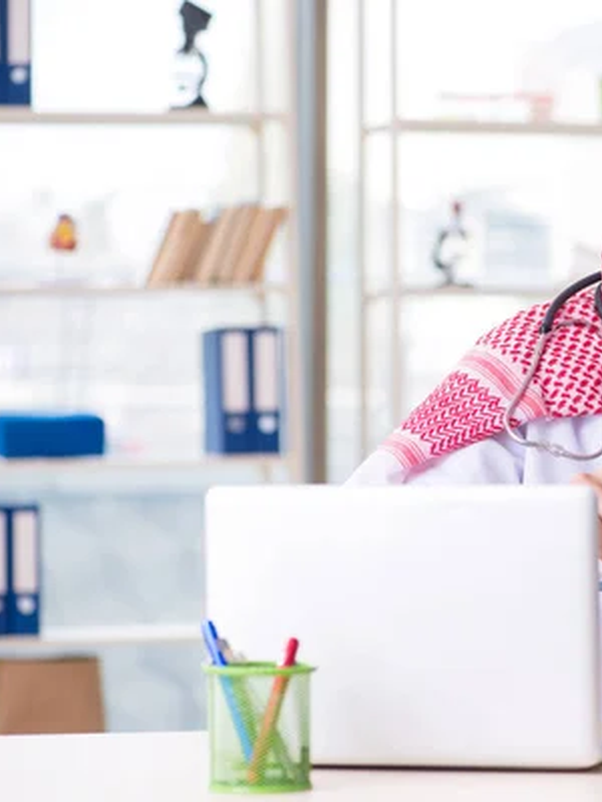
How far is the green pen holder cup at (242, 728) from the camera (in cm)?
162.1
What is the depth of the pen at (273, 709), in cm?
161.7
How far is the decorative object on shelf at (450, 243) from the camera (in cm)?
455.9
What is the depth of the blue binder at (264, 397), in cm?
440.2
